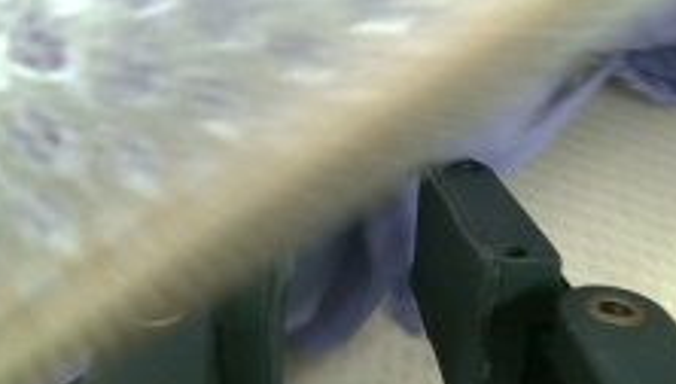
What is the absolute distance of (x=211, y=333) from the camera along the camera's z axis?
71mm

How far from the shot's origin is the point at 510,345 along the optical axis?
80 millimetres

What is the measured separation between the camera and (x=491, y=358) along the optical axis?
8.1cm

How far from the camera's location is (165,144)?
3.68 inches

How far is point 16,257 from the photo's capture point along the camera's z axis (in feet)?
0.294

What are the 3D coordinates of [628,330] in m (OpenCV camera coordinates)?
(0.030, 0.014, 0.071)

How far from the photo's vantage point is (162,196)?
0.093 metres

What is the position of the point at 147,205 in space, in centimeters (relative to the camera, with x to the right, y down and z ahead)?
(-2.7, 0.2, 9.3)

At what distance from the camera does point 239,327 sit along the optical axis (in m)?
0.076

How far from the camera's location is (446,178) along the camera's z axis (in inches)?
3.81

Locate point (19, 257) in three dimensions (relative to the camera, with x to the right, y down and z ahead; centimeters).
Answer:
(-4.5, 0.9, 9.0)

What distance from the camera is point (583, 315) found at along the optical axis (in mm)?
73
